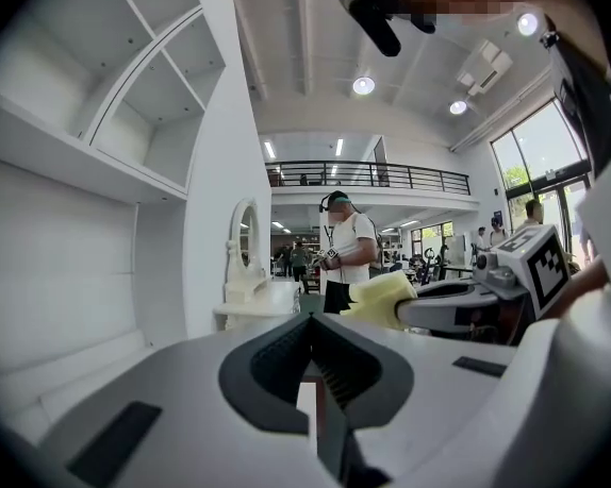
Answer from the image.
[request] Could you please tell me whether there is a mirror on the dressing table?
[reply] Yes, there is a mirror with a pale frame on the dressing table.
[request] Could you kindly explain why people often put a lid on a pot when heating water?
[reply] A lid keeps heat and steam in, so the water boils sooner.
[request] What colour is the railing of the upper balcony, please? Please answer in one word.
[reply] Black
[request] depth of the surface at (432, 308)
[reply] around 0.12 m
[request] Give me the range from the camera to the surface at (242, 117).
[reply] around 1.17 m
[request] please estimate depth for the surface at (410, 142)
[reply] around 4.15 m
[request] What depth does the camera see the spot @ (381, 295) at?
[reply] around 0.16 m
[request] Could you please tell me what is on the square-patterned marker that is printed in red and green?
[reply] It's actually black and white.
